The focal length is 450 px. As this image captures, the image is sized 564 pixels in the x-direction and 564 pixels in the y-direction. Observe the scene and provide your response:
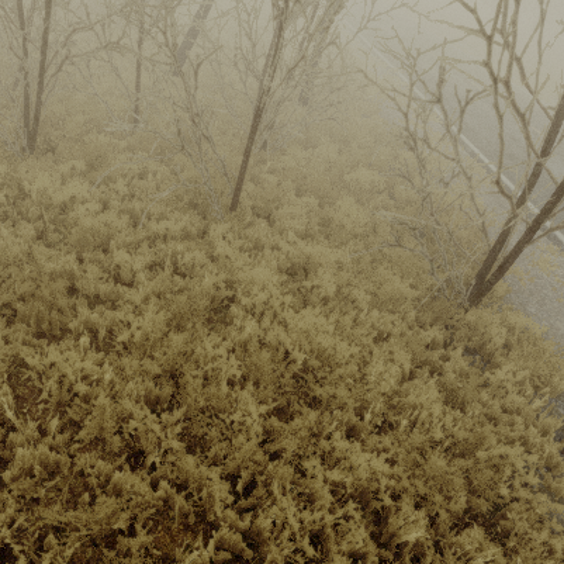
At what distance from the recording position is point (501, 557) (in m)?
4.22

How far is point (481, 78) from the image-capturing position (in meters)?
21.5

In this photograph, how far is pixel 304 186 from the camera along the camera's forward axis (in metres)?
8.91

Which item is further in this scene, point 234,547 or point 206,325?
point 206,325

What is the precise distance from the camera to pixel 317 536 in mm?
4280

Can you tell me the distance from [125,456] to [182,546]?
891 mm

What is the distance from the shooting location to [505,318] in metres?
7.09

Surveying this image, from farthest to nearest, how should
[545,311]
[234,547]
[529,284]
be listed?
1. [529,284]
2. [545,311]
3. [234,547]

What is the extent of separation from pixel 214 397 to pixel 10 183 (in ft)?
14.8

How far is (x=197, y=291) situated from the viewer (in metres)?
5.81

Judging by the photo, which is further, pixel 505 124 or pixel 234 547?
pixel 505 124

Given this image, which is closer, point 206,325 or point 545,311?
point 206,325

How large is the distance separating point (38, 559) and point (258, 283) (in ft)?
12.4

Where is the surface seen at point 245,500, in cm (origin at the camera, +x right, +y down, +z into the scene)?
(-36, 204, 431)

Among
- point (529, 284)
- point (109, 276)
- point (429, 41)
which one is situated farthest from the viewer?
point (429, 41)

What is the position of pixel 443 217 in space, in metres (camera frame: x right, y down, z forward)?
(2.81, -1.16, 8.22)

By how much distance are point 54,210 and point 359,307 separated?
4.68 meters

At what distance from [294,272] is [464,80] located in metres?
17.1

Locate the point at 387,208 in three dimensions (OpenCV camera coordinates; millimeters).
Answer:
(2070, -1488, 9223)

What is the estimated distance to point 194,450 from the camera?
4505mm

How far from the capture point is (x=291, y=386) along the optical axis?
5.39m

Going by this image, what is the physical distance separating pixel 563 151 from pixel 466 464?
1358 cm
